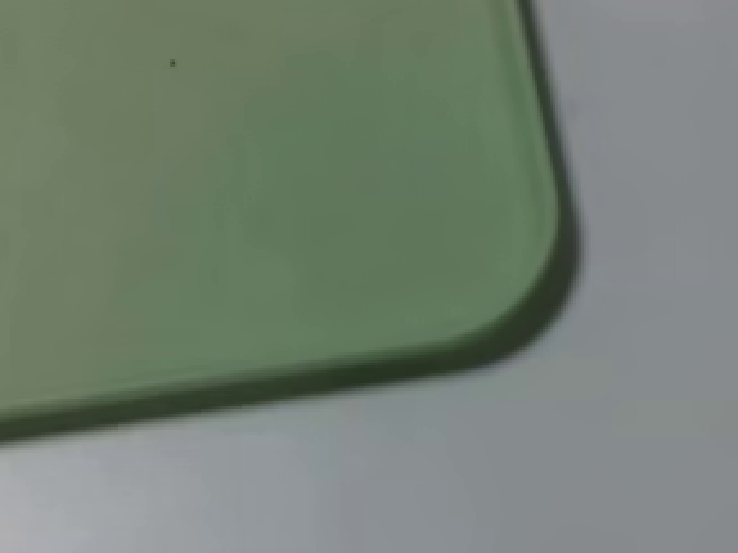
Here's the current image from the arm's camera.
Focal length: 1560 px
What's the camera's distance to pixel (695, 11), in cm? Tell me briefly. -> From where the picture was taken, pixel (695, 11) is about 38.7 centimeters away.
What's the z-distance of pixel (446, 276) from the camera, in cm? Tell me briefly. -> Pixel (446, 276) has a depth from the camera of 36.6 centimeters.
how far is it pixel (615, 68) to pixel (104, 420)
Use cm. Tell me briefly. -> Measured point to point, pixel (615, 68) and pixel (104, 420) are 14.9 centimeters apart.
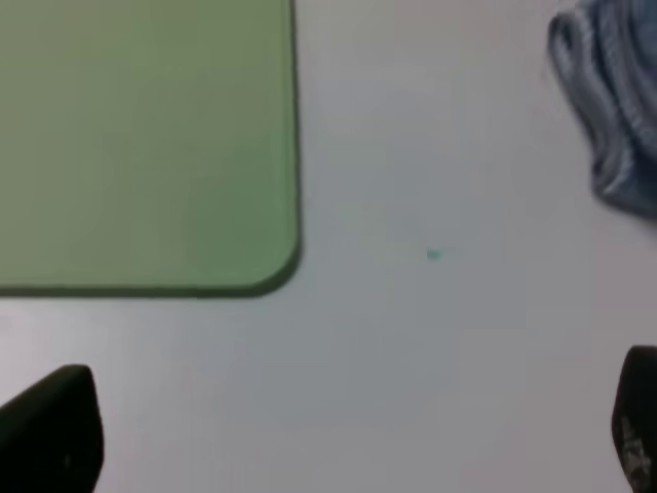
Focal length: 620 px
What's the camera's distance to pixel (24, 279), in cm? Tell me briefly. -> From where the picture was taken, pixel (24, 279) is about 34.7 centimeters away.
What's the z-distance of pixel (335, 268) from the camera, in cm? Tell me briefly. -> Pixel (335, 268) has a depth from the camera of 37.6 centimeters.
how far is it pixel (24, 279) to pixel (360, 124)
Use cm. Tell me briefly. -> Measured point to point, pixel (24, 279) and pixel (360, 124) are 22.3 centimeters apart.
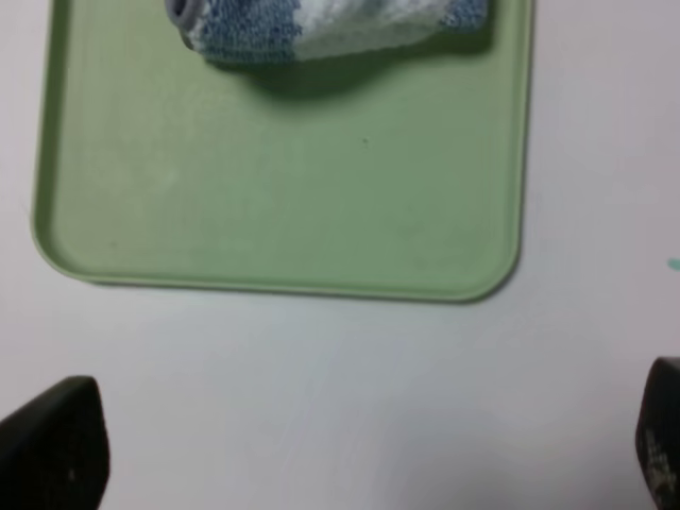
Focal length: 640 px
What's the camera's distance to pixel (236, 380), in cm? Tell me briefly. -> From where the picture was taken, pixel (236, 380) is about 36.8 centimeters away.
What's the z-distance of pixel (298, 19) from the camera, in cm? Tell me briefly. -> Pixel (298, 19) has a depth from the camera of 32.2 centimeters.
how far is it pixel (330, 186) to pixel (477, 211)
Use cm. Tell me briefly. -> Measured point to point, pixel (330, 186) and pixel (477, 211) are 8.3 centimeters apart.
